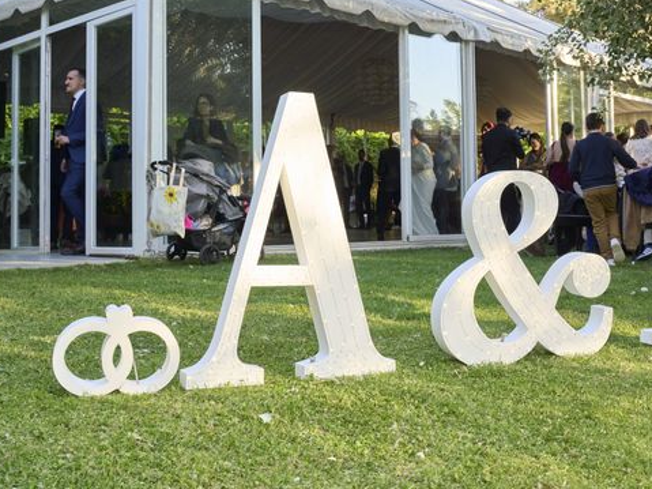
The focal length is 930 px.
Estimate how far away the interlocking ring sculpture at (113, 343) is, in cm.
288.7
